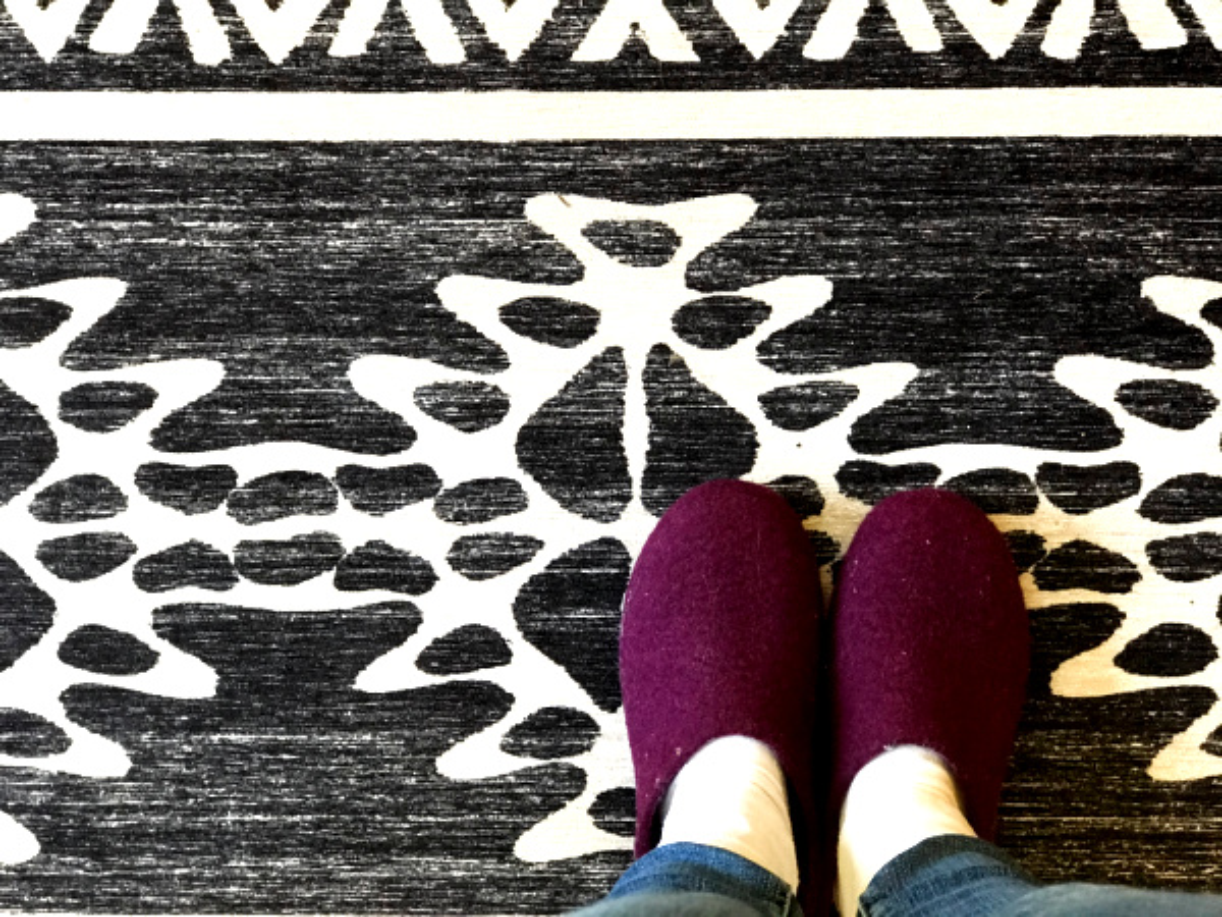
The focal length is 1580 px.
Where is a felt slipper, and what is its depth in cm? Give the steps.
Pixel: (721, 644)
Endpoints: (726, 481), (799, 893)
Size in pixels = √((799 − 726)² + (893 − 481)²) = 418 px
Real size ≈ 22.0 cm
Depth = focal length × real size / size in pixels = 1580 × 22.0 / 418 = 83.2 cm
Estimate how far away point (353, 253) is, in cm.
84.1
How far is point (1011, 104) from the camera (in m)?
0.828
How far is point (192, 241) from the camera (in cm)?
84.4
